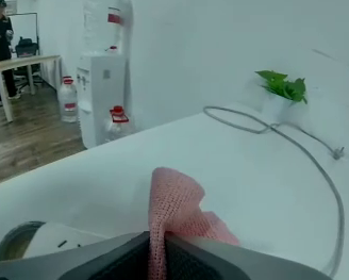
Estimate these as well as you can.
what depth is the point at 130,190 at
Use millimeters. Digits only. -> 189
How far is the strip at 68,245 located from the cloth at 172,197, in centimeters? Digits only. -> 8.5
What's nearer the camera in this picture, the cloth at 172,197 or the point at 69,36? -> cloth at 172,197
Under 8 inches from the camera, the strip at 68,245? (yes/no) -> yes
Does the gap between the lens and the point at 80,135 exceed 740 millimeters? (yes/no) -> yes
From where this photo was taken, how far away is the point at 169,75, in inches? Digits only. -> 37.0
